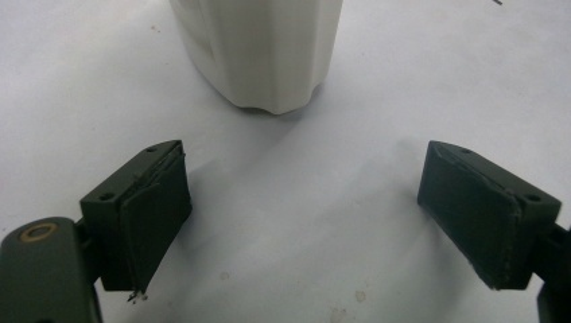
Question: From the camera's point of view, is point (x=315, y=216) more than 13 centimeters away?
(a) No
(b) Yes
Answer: a

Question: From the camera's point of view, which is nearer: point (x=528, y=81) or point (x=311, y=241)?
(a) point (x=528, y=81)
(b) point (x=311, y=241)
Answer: b

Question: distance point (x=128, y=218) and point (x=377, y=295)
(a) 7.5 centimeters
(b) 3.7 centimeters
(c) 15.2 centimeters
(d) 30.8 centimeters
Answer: a

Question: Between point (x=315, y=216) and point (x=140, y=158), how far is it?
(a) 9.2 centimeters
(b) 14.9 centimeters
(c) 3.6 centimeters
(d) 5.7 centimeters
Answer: d

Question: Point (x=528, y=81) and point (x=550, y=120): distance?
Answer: 2.0 centimeters

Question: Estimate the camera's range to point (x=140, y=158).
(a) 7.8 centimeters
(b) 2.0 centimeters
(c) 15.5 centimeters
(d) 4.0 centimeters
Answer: a

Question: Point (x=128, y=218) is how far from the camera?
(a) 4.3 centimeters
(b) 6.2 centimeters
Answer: b

